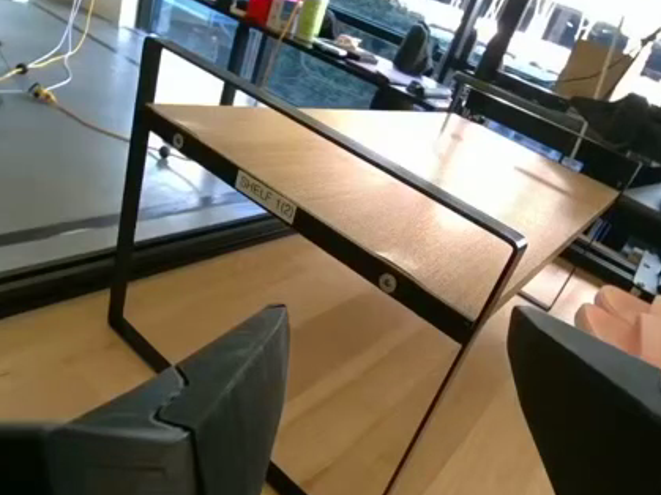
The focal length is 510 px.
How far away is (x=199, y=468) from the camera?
0.201ft

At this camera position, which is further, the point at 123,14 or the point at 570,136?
the point at 123,14

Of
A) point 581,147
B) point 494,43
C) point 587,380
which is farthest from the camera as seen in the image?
point 494,43

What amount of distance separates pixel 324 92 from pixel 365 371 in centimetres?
327.2

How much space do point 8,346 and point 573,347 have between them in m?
0.296

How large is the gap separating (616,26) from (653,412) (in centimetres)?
129.0

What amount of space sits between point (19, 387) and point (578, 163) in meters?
1.010

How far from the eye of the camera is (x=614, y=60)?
3.517 ft

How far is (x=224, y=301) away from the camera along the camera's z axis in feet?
1.240

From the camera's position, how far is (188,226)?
43.5 centimetres

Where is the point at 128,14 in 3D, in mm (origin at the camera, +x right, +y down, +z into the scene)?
(-1899, -2191, 4775)

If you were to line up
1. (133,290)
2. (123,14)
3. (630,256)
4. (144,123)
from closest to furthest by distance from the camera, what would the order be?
(144,123), (133,290), (630,256), (123,14)

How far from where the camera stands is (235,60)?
9.657 feet

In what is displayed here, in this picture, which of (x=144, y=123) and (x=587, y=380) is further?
(x=144, y=123)

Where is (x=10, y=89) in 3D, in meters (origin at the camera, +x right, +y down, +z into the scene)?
(-1.768, -0.877, 2.818)

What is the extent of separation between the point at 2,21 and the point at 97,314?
4388 mm

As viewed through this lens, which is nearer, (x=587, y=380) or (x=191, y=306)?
(x=587, y=380)

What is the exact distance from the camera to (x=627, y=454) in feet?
0.204

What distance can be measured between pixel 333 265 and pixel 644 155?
448mm

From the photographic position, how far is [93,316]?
1.057 ft

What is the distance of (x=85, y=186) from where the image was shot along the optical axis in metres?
2.210

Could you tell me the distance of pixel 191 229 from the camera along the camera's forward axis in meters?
0.429

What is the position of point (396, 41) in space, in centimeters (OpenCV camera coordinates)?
(46.2, -143.4, 351.2)
